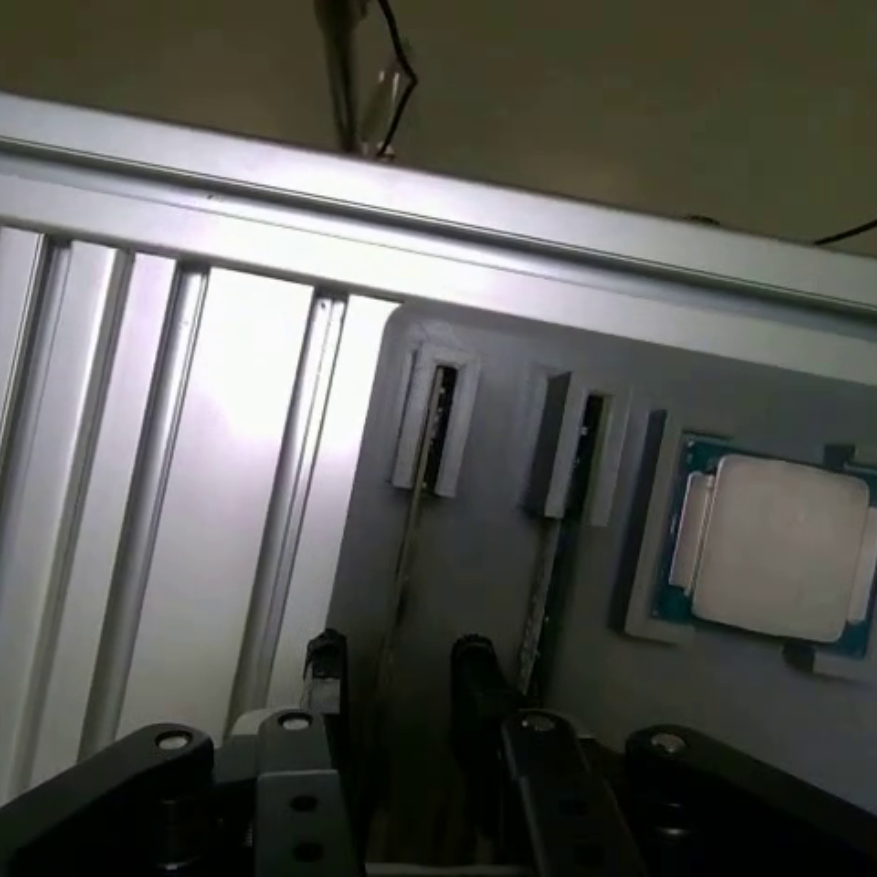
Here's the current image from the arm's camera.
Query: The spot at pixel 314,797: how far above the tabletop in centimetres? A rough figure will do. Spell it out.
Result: Eleven centimetres.
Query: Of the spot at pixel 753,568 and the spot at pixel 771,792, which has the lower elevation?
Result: The spot at pixel 753,568.
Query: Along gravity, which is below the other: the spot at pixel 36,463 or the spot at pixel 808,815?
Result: The spot at pixel 36,463.
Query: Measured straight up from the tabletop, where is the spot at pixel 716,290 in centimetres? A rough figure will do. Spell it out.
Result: Zero centimetres.
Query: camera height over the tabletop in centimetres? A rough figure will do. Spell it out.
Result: Twenty centimetres.
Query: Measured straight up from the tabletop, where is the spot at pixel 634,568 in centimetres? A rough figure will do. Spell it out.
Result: Two centimetres.
